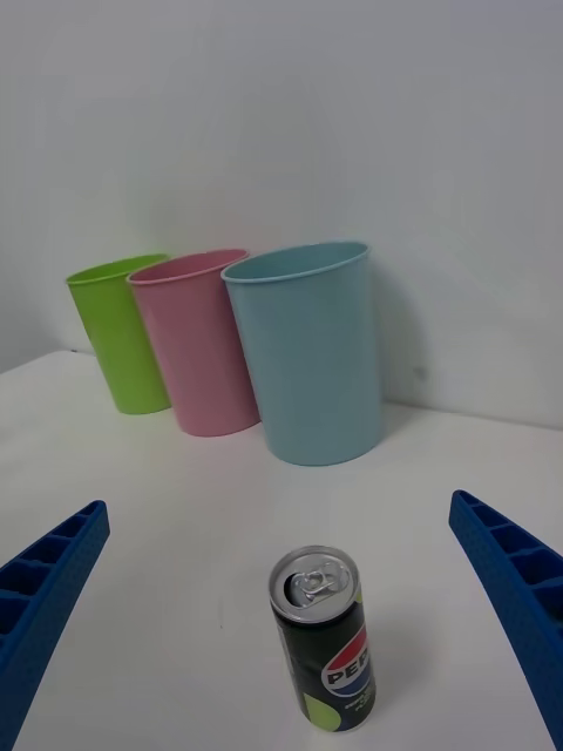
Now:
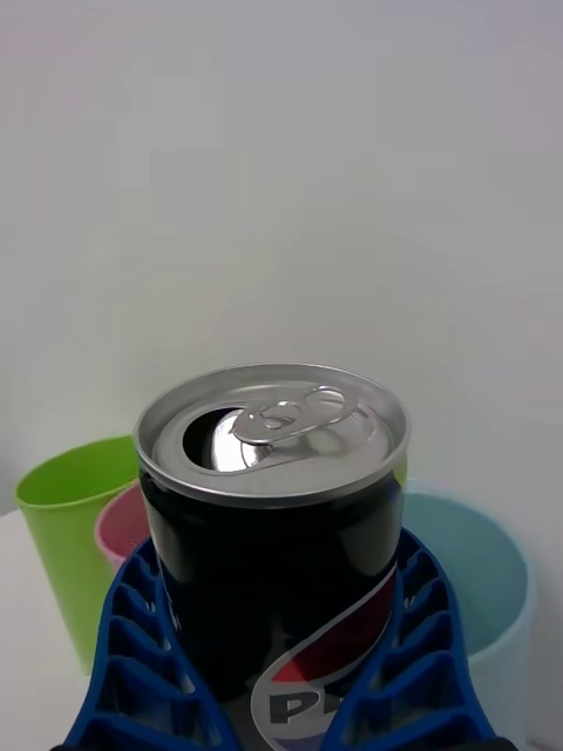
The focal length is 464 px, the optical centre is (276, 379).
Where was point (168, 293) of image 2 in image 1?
[163, 132]
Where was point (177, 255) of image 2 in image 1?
[168, 100]
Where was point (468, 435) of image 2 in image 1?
[352, 197]
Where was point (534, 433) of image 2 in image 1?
[386, 187]
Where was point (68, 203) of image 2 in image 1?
[82, 67]
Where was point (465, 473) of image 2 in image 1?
[352, 224]
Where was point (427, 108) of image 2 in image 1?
out of view
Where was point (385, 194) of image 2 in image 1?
[297, 37]
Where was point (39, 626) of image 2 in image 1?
[83, 398]
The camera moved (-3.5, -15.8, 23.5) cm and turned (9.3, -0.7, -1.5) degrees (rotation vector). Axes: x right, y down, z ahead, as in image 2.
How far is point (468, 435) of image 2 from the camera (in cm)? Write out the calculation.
Match in image 1: (352, 197)
Lens distortion: small
Without the rotation = (352, 197) rotated by (-9.3, 0.7, 1.5) degrees = (358, 281)
Disparity in y = 281 - 435 = -154 px
Pixels from centre = 281 - 379 = -98 px
Depth = (focal length · move down - pixels from centre · move ahead) / disparity = (464 · (-15.8) - (-98) · 23.5) / (-154) = (-7331.2 - (-2303)) / (-154) = -5028.2 / (-154) = 32.7 cm
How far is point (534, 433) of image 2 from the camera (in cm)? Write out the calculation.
Match in image 1: (386, 187)
Lens distortion: small
Without the rotation = (386, 187) rotated by (-9.3, 0.7, 1.5) degrees = (390, 273)
Disparity in y = 273 - 433 = -160 px
Pixels from centre = 273 - 379 = -106 px
Depth = (focal length · move down - pixels from centre · move ahead) / disparity = (464 · (-15.8) - (-106) · 23.5) / (-160) = (-7331.2 - (-2491)) / (-160) = -4840.2 / (-160) = 30.3 cm
